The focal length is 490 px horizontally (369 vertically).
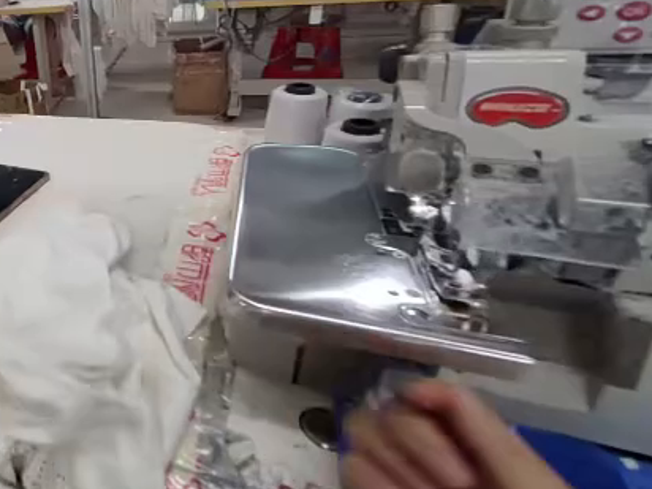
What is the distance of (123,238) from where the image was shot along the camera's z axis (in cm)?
40.7

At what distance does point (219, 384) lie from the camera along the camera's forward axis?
1.173 feet

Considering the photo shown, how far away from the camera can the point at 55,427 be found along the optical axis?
0.25 meters

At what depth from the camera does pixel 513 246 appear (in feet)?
0.84

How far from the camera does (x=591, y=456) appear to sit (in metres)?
0.38

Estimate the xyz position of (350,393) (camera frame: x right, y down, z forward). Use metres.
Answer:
(0.006, 0.103, 0.364)

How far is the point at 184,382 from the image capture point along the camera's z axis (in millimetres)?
321

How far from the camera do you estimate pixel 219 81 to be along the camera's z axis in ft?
7.89

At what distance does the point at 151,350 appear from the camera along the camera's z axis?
1.103ft

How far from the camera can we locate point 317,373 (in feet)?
1.19
